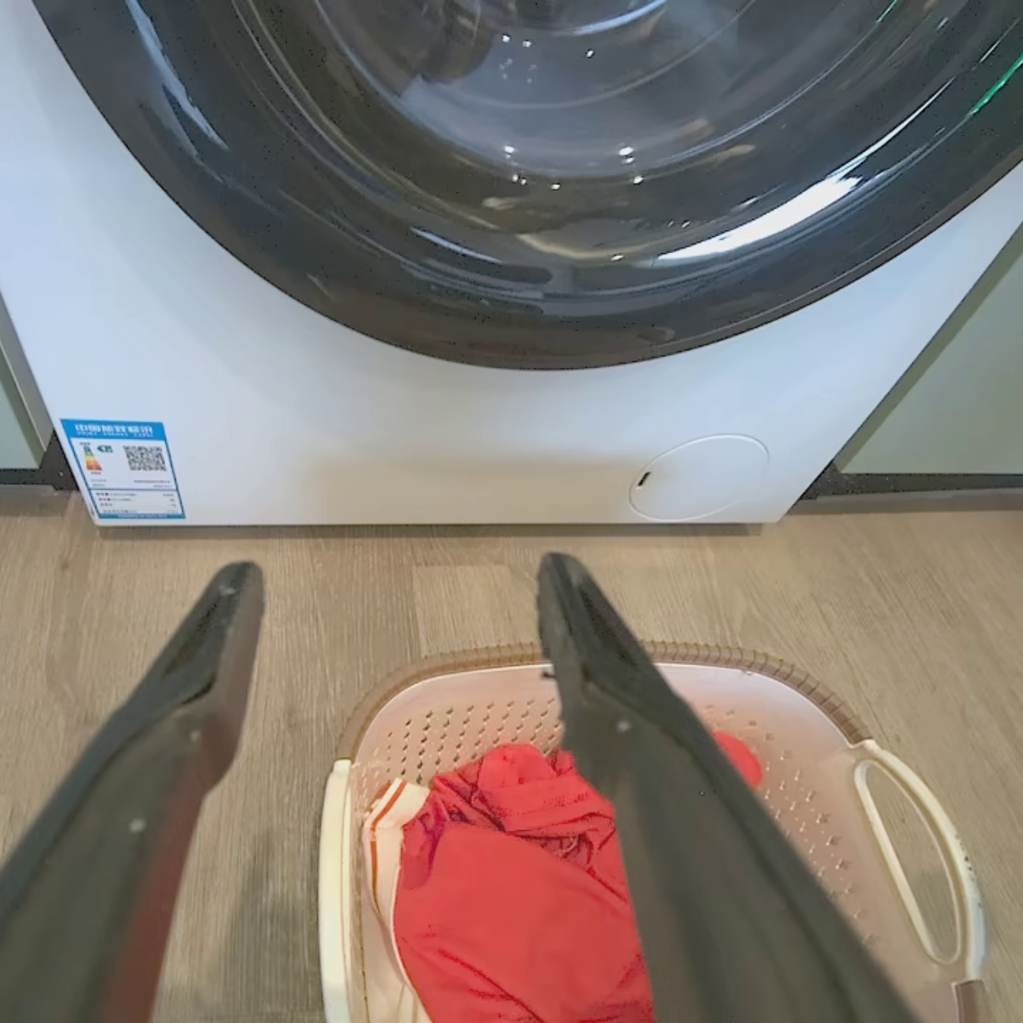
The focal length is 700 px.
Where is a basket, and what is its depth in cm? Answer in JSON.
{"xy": [462, 705], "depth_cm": 40.8}
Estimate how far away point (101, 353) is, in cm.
42.4
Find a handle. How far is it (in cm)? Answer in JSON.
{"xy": [873, 758], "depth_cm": 36.5}
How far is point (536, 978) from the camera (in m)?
0.361
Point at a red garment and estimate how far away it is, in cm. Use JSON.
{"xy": [513, 925], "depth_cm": 37.5}
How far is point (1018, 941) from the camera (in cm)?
45.8
